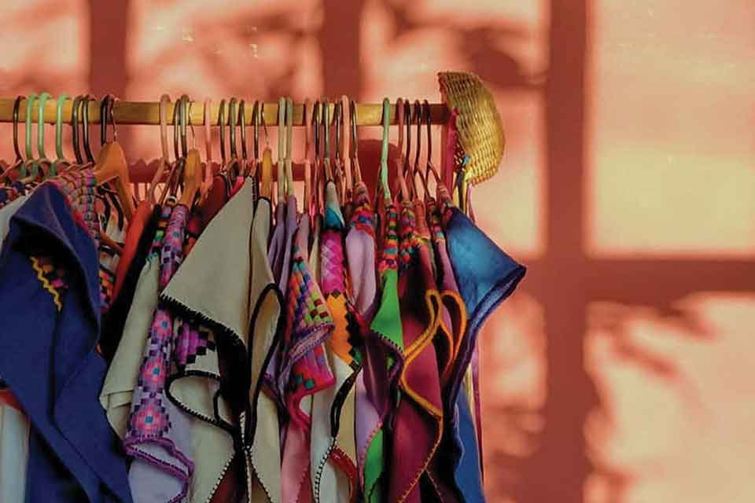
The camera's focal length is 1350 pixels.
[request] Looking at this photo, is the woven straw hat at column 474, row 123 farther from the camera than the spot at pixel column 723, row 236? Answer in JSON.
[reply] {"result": false}
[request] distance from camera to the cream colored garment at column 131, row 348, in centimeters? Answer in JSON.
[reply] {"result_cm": 239}
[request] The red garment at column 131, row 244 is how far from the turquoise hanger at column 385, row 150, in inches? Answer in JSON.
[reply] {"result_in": 22}
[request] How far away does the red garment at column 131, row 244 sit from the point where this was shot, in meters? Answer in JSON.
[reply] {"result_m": 2.50}
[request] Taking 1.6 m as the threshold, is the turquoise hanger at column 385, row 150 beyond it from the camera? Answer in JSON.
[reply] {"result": true}
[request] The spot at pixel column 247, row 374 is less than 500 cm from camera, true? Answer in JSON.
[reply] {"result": true}
